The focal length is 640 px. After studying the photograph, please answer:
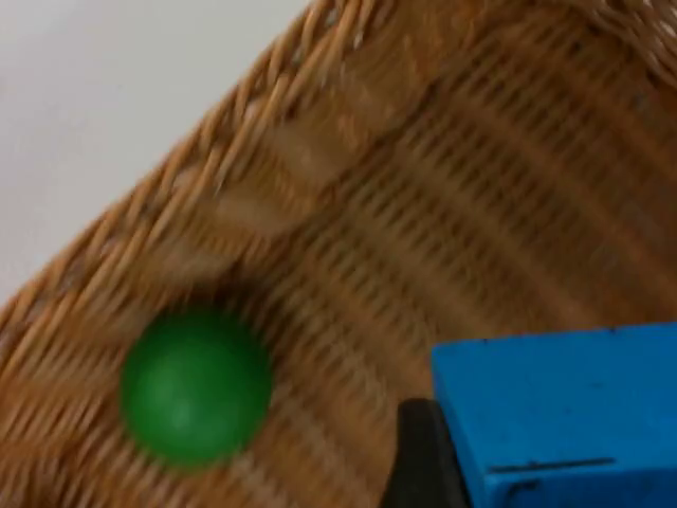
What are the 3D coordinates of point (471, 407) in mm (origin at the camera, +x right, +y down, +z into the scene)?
(21, 21, 100)

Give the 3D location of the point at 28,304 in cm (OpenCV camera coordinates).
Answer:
(-7.2, 0.7, 15.2)

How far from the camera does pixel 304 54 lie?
153mm

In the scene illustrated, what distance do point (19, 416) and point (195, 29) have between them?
127mm

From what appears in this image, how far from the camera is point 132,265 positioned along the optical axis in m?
0.16

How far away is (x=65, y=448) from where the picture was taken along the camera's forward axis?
0.20 metres

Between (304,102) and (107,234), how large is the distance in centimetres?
5.7

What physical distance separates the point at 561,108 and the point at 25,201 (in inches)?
6.74

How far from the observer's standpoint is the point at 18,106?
20.7cm

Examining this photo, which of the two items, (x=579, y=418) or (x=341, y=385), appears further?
(x=341, y=385)

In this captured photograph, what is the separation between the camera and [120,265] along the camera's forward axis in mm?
154

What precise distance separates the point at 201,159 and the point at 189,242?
0.03 meters

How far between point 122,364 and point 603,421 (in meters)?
0.14

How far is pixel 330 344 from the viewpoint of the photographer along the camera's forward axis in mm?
202

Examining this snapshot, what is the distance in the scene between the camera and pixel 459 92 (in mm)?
200

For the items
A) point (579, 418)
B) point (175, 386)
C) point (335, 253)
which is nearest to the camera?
point (579, 418)

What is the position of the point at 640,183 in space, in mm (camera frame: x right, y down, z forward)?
(95, -28, 203)

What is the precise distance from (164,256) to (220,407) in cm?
4.2

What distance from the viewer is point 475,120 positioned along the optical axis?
0.658 feet

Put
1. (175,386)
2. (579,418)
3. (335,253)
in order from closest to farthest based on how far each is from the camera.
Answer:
(579,418) → (175,386) → (335,253)

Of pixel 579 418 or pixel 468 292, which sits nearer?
pixel 579 418

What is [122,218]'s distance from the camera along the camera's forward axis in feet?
0.50
